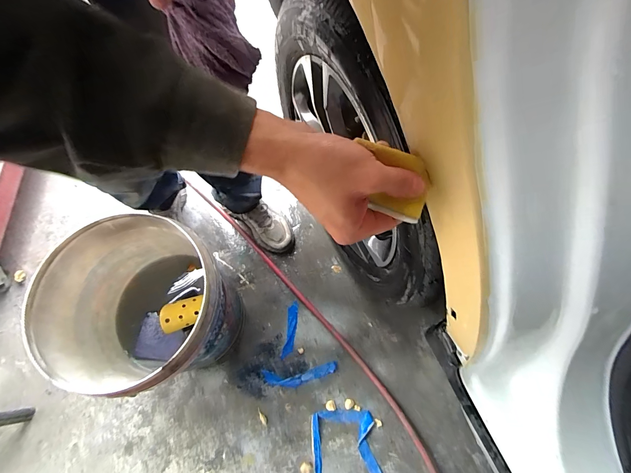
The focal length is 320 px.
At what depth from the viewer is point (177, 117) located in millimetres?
193

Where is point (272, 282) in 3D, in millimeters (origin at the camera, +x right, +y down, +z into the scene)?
(-120, 130, 886)

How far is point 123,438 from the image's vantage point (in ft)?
2.468

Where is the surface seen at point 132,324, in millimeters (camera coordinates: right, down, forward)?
(-427, 207, 741)

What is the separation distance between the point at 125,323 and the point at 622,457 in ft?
2.919

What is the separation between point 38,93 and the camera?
0.168 m

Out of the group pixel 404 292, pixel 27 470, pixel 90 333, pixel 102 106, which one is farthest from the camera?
pixel 27 470

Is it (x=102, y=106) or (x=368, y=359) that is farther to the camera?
(x=368, y=359)

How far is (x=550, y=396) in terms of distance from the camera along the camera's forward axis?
1.257ft

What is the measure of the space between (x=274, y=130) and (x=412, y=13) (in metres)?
0.117

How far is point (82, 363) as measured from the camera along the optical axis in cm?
56.3

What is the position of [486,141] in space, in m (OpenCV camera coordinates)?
(0.113, -0.063, 0.210)

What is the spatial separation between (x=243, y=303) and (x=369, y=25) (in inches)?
29.51

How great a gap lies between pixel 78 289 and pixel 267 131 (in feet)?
2.049

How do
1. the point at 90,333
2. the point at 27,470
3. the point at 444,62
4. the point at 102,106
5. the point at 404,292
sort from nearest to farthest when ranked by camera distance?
the point at 102,106 → the point at 444,62 → the point at 404,292 → the point at 90,333 → the point at 27,470

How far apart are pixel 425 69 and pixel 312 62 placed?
14.64 inches

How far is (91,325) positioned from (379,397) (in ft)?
2.180

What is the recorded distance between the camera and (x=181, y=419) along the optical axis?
0.764 m

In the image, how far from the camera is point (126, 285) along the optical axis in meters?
0.761

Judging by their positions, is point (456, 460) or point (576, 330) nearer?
point (576, 330)

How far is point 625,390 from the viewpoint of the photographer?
35.5 centimetres

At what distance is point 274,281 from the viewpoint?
88.6 cm

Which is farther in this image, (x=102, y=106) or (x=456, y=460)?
(x=456, y=460)
